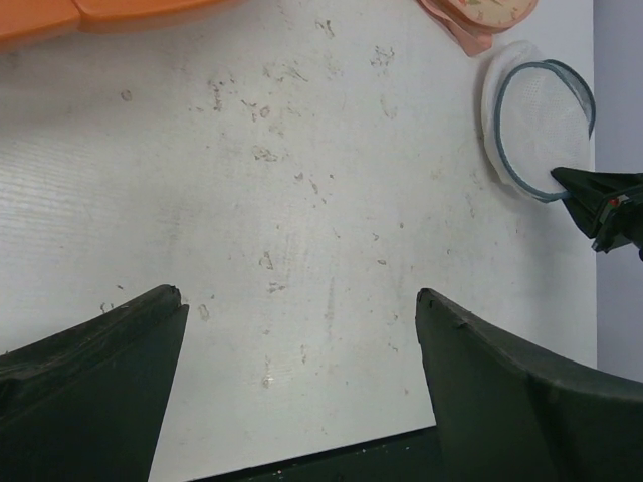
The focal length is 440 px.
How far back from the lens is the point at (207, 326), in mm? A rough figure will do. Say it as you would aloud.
Two hundred eighty-nine millimetres.

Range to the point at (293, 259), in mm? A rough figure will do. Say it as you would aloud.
Three hundred thirty-six millimetres.

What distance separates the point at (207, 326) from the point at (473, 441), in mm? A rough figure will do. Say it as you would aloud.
Two hundred twenty-four millimetres.

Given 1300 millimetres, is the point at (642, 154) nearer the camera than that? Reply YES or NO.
YES.

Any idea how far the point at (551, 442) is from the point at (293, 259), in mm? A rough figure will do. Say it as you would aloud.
Two hundred seventy-nine millimetres.

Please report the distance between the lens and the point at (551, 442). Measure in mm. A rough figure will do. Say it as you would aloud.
Sixty-three millimetres.

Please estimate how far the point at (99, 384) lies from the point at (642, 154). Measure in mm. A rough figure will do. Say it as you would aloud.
Eight hundred seventy-six millimetres.

